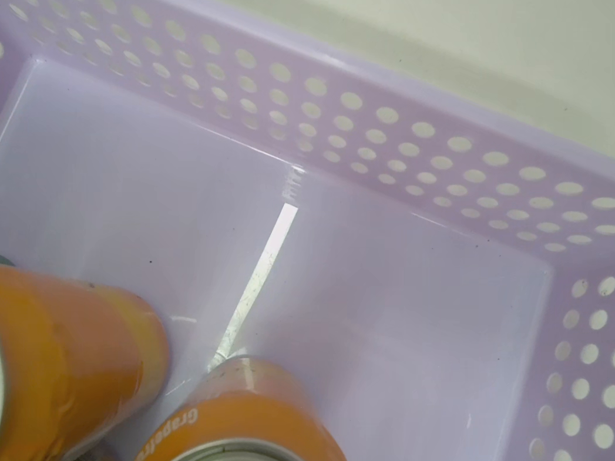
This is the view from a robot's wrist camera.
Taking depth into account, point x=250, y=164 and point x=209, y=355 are 10.0cm apart.
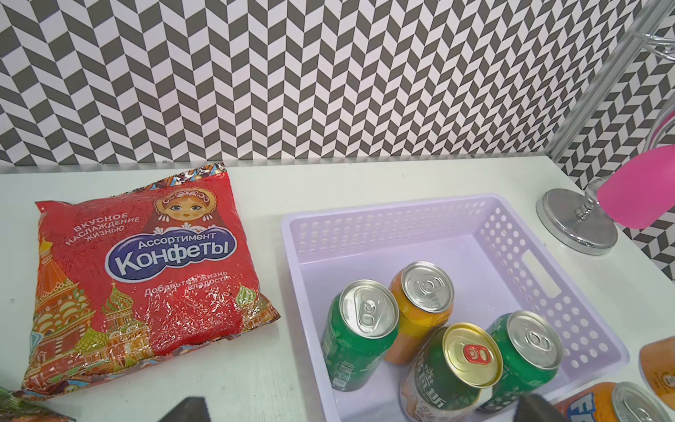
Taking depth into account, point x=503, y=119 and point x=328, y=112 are 40.4cm apart.
